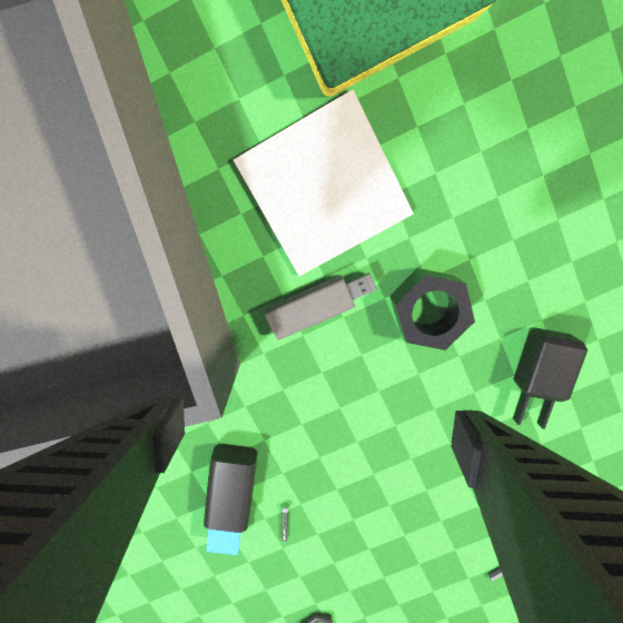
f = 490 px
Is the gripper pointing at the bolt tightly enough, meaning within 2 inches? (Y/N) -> N
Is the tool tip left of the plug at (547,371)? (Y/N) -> Y
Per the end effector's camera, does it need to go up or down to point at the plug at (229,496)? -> down
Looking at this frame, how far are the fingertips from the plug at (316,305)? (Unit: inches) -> 3.6 inches
